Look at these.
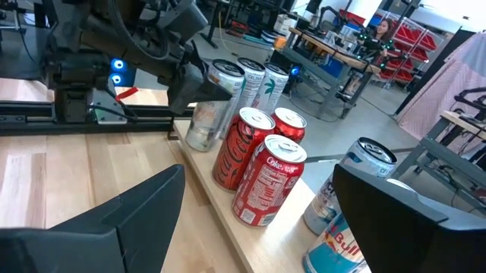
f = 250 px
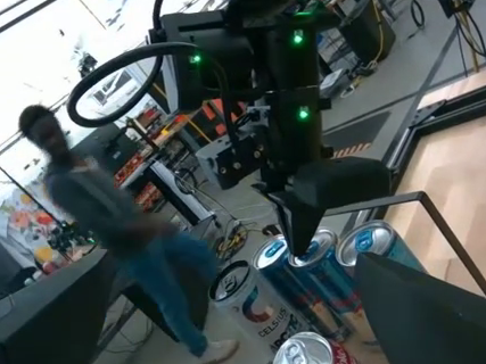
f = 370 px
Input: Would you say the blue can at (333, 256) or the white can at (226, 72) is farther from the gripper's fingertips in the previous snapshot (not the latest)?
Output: white can
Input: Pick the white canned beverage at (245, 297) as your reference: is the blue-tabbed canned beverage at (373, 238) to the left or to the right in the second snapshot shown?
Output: right
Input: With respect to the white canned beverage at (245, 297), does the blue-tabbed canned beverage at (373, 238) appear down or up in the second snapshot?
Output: up
